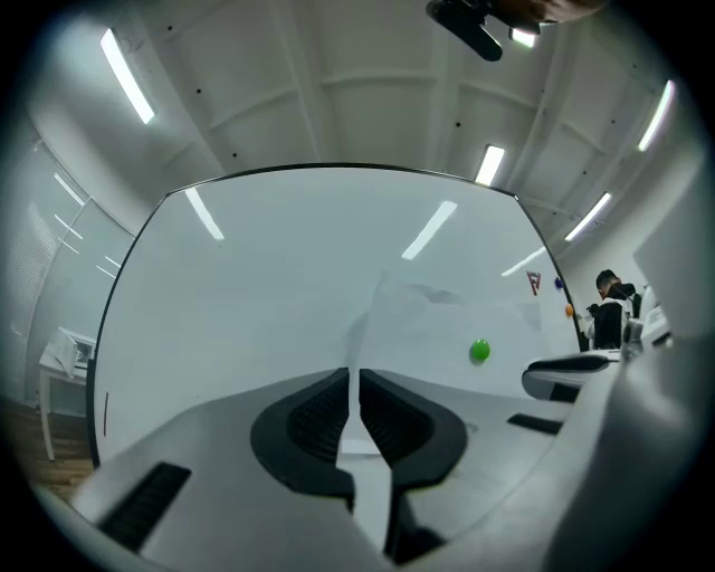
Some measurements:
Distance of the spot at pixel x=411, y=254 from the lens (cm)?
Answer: 26.4cm.
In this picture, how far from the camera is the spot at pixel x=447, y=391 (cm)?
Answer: 17.5cm.
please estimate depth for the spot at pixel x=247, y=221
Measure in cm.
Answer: 28.6cm.
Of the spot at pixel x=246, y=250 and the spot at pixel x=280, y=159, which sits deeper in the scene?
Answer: The spot at pixel x=280, y=159.
